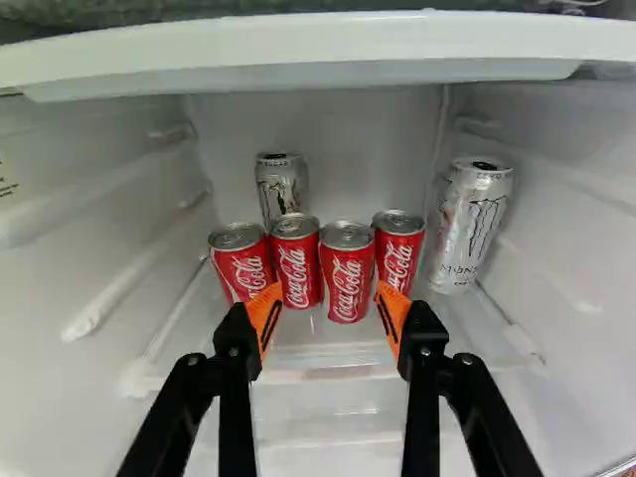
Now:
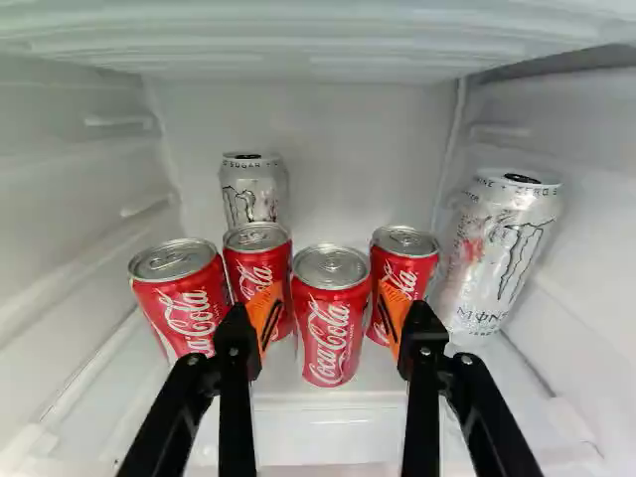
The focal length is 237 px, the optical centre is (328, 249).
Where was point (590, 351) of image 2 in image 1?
[534, 289]
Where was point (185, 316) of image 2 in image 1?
[248, 275]
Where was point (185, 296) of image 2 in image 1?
[248, 261]
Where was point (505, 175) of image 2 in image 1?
[473, 163]
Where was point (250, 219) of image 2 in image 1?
[282, 205]
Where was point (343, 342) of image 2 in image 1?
[357, 288]
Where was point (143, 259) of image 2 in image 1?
[217, 236]
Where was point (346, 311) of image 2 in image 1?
[359, 265]
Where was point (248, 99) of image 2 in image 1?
[268, 104]
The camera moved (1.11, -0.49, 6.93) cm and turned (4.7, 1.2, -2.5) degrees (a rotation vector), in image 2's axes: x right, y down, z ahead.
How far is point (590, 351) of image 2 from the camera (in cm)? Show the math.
Match in image 1: (534, 289)
Lens distortion: too large to triangulate
Depth by eye ≈ 15.8 cm
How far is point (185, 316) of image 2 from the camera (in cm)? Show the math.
Match in image 1: (248, 275)
Lens distortion: small
Corrected for the turn = (248, 275) rotated by (-4.7, -1.2, 2.5) degrees = (240, 291)
Parallax in x = 240 − 185 = 55 px
Pixels from centre = 240 − 328 = -88 px
Depth = (focal length × move right − pixels from centre × move ahead) ÷ parallax = (237 × 1.11 − (-88) × 6.93) ÷ 55 = (263.07 − (-609.84)) ÷ 55 = 872.91 ÷ 55 = 15.9 cm
